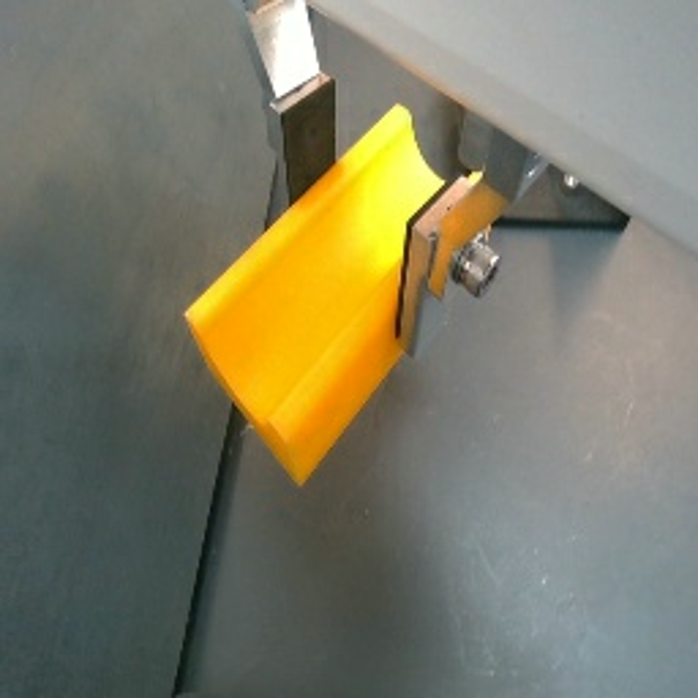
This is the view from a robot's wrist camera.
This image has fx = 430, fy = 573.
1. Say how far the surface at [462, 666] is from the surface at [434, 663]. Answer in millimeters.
around 10 mm
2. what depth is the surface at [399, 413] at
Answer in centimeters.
around 21.4 cm
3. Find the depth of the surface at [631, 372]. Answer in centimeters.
around 22.0 cm
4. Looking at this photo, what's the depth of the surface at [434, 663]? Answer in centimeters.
around 16.5 cm
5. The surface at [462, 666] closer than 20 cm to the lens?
yes
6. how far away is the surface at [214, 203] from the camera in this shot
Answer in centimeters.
around 23.7 cm
